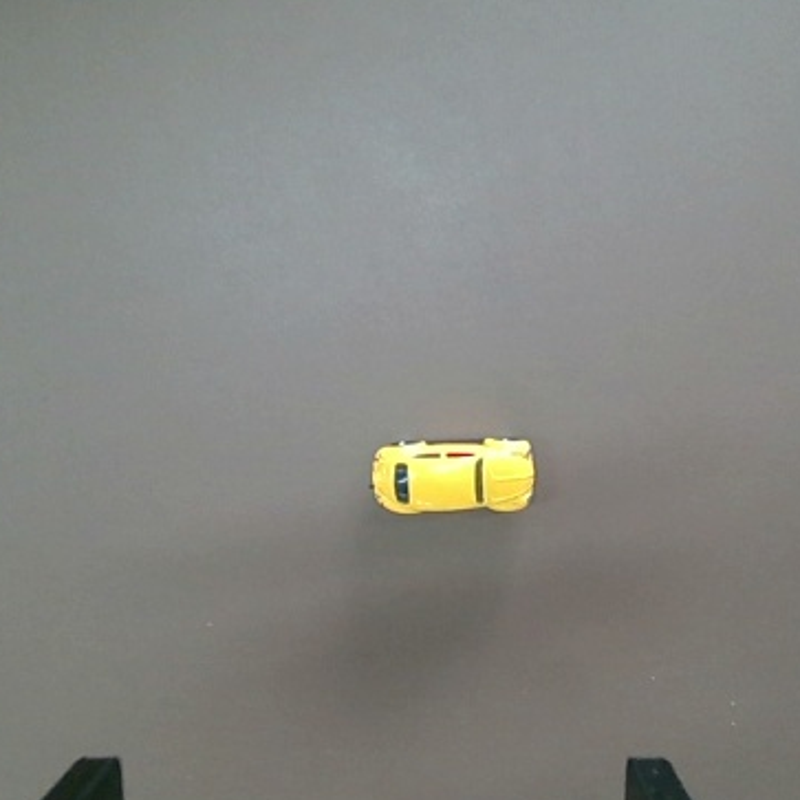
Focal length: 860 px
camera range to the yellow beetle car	544mm
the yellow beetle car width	44mm
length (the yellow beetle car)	104mm
